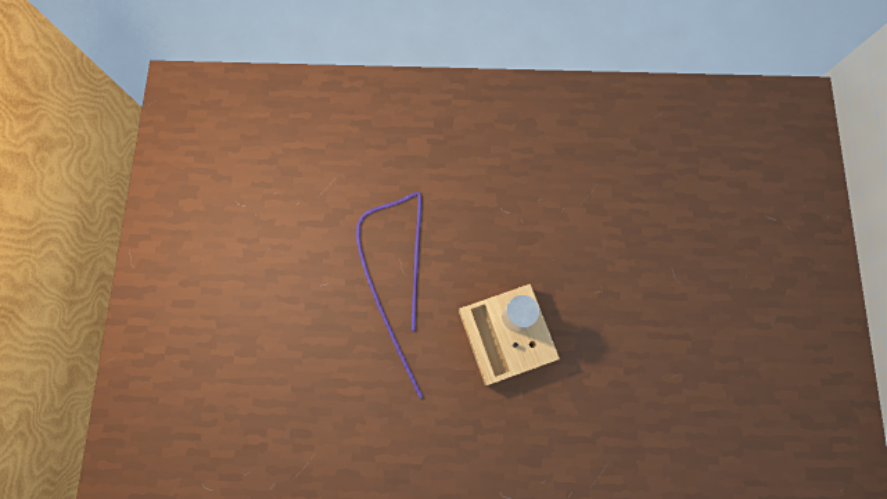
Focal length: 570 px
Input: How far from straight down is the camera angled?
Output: About 14 deg
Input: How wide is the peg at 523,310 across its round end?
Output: About 4 cm
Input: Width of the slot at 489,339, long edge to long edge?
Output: About 2 cm
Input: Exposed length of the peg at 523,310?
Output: About 6 cm
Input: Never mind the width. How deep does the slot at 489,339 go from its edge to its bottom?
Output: About 3 cm
